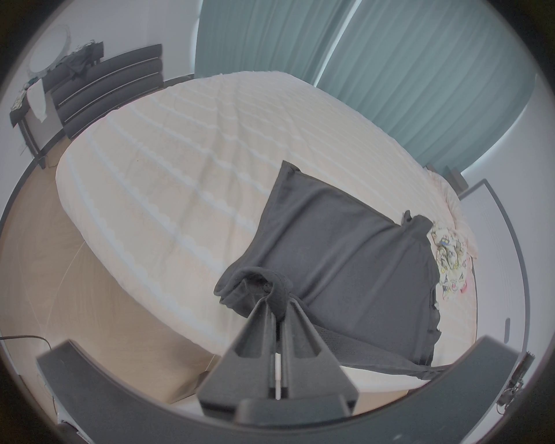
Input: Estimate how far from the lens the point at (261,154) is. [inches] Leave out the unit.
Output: 12.4
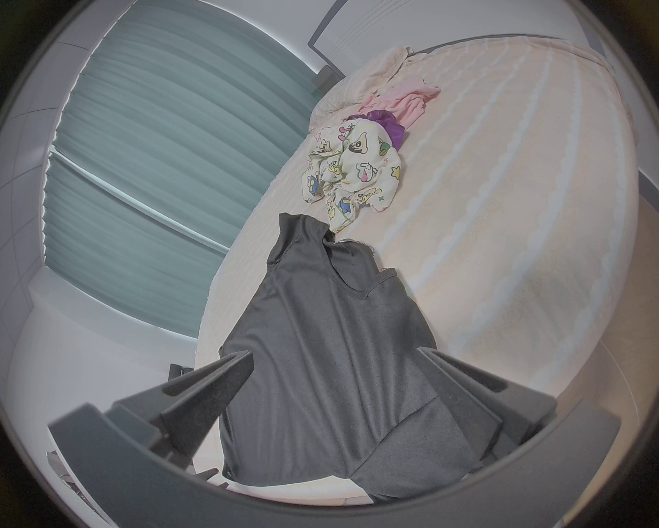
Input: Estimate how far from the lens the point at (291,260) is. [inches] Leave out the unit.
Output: 15.4
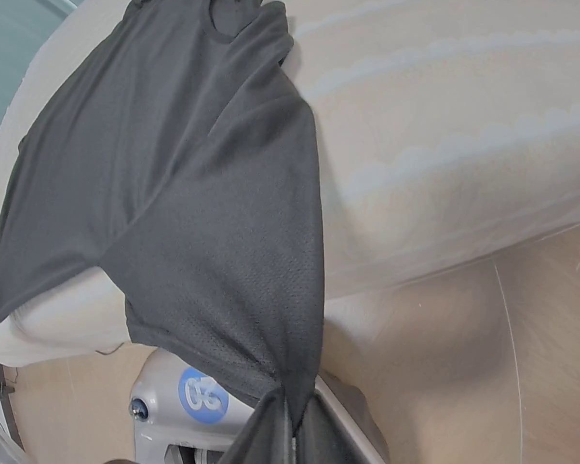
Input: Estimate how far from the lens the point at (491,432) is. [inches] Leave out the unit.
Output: 12.9
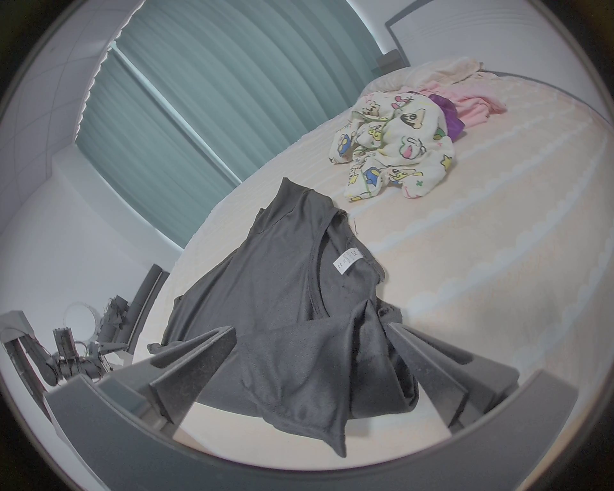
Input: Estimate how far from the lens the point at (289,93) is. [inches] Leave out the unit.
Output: 42.3
